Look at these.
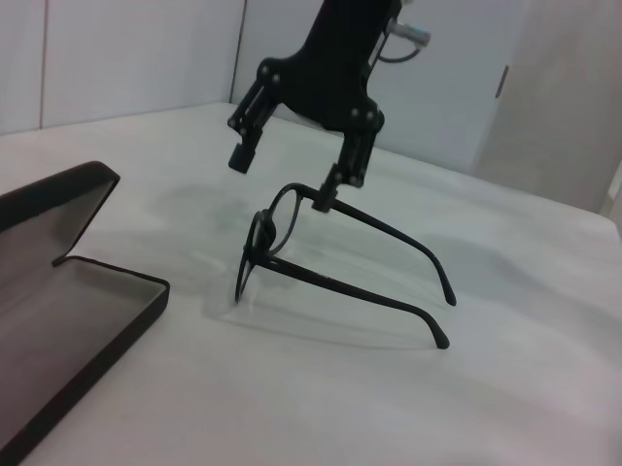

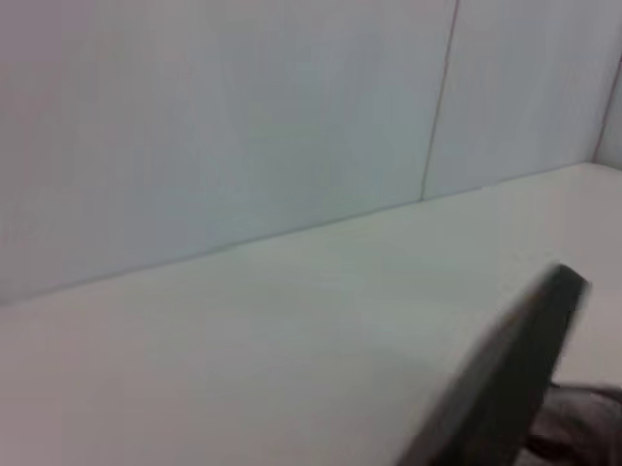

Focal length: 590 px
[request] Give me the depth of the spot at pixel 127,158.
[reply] 36.0cm
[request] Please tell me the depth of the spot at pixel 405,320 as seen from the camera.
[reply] 36.8cm
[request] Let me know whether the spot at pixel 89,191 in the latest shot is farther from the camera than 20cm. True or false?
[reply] true
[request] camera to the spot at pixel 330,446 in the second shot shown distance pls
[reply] 26.0cm
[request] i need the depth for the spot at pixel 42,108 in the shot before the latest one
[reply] 59.5cm
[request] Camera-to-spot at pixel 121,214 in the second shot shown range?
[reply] 37.1cm
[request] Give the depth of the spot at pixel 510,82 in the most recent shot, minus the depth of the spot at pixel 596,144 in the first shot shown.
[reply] -107.8cm
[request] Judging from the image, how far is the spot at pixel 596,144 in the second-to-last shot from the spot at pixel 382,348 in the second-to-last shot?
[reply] 157.4cm
